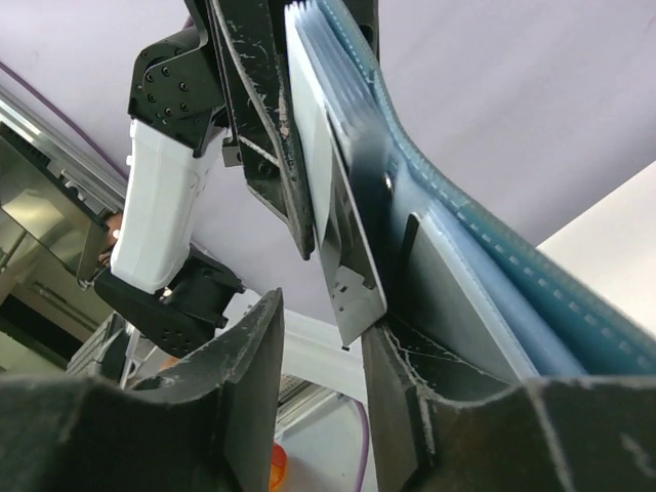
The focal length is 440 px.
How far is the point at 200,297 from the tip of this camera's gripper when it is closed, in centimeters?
32.8

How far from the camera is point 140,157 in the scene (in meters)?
0.331

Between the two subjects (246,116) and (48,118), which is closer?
(246,116)

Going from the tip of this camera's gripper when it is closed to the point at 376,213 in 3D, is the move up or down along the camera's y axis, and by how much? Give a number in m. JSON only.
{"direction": "up", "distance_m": 0.025}

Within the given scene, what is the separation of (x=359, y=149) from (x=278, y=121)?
6.6 cm

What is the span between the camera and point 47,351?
185.02 inches

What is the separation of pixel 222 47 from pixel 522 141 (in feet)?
1.864

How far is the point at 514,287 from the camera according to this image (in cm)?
7.8

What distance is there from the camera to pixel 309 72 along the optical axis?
0.113 m

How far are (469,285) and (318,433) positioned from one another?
778 millimetres

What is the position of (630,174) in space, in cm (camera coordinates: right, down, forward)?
(44.7, -10.5, 64.9)

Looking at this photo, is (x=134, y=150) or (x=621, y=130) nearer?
(x=134, y=150)

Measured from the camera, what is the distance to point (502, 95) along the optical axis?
613 millimetres

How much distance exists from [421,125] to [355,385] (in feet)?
1.277

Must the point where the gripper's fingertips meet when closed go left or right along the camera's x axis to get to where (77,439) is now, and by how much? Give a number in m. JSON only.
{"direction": "left", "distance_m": 0.016}

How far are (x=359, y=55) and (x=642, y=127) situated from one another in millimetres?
677

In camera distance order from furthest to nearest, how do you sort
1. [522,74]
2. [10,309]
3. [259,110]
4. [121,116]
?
[10,309]
[121,116]
[522,74]
[259,110]

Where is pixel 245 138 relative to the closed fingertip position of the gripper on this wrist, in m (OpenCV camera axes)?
(-0.035, -0.066, 0.051)

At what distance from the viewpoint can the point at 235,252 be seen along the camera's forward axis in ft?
2.550

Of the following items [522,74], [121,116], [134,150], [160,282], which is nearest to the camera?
[134,150]

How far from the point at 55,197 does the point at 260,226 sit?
0.298 m

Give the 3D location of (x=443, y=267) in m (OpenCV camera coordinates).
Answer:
(0.023, 0.004, 0.086)

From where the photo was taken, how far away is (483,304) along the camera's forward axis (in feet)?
0.256

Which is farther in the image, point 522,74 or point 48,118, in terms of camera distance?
point 48,118

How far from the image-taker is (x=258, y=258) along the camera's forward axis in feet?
2.554

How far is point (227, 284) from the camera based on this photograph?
1.538ft

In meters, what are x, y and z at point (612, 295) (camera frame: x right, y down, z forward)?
(0.327, 0.057, 0.506)
